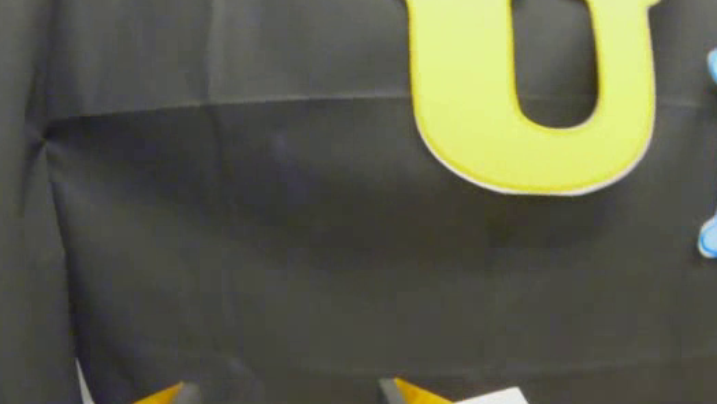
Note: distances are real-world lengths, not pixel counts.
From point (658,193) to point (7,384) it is 814 mm.
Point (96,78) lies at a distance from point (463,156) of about 427 mm.
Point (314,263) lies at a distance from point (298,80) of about 210 mm.
